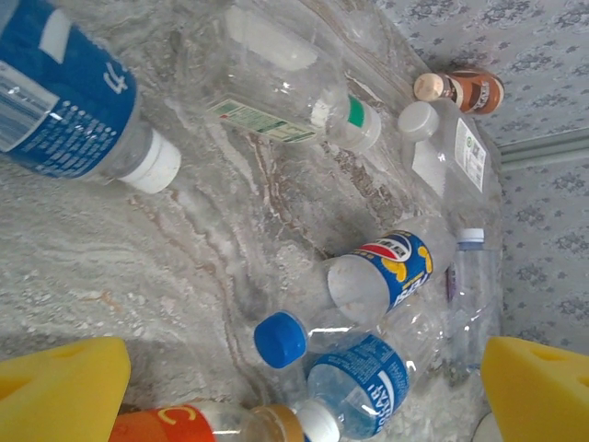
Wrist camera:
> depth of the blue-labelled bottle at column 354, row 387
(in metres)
The blue-labelled bottle at column 354, row 387 sits about 0.242 m away.
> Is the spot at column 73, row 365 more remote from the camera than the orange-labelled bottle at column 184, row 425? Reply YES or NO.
NO
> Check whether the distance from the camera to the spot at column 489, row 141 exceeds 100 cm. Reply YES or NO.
NO
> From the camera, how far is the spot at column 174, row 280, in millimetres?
About 213 mm from the camera.
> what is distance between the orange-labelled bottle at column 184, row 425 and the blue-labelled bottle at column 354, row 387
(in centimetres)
12.0 cm or so.
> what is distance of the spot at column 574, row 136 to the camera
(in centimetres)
Its depth is about 65.6 cm.
